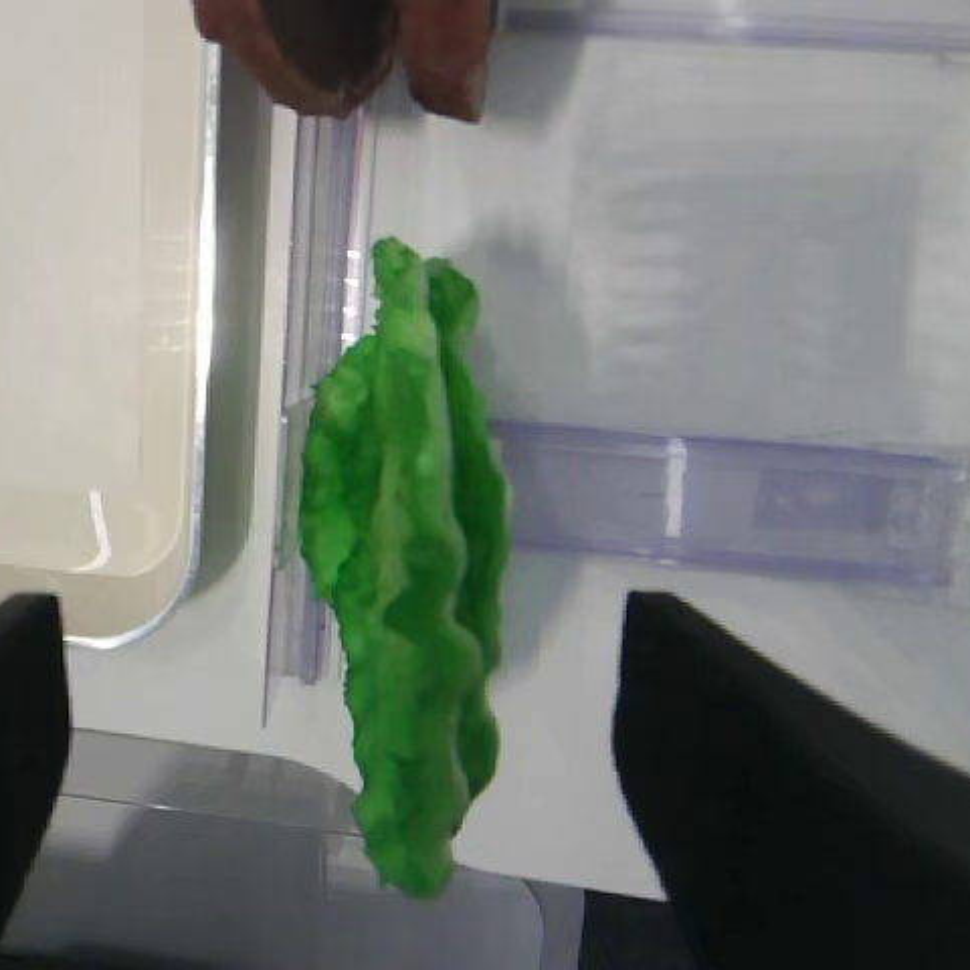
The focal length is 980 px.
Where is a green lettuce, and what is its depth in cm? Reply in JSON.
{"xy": [411, 548], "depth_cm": 13.4}
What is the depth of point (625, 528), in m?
0.256
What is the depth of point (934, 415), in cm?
24.0
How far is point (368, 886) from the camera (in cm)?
54.6
